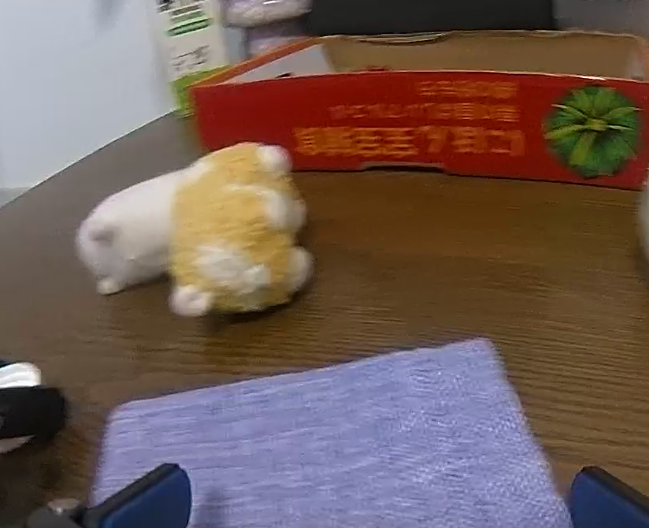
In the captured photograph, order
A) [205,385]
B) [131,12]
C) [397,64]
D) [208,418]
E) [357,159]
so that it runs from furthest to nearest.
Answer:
[131,12]
[397,64]
[357,159]
[205,385]
[208,418]

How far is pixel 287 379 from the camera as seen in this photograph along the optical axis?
0.208 metres

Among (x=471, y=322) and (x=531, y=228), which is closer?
(x=471, y=322)

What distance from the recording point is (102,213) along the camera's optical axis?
284 mm

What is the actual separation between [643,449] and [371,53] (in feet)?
1.650

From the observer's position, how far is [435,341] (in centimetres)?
22.0

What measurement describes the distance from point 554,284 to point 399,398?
0.101 metres

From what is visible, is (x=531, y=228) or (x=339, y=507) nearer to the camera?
(x=339, y=507)

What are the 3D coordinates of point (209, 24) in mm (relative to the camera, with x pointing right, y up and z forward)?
(-137, 279, 635)

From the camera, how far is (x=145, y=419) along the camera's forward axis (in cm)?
20.1

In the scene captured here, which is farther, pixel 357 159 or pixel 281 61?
pixel 281 61

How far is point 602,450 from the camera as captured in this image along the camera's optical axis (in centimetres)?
15.8

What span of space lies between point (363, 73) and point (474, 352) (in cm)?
22.3

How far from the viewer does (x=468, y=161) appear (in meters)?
0.357

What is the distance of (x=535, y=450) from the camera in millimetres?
154

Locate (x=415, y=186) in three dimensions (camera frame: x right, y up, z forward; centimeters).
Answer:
(5.6, 4.9, 36.2)

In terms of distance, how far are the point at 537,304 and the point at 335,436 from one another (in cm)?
10.6

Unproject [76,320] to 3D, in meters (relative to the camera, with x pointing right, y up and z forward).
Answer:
(-0.129, -0.026, 0.284)

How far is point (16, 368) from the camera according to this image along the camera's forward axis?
220mm

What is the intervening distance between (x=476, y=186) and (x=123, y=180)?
0.305 metres

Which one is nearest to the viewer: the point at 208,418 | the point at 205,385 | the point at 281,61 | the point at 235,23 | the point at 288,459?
the point at 288,459

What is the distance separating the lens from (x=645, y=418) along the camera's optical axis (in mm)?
165
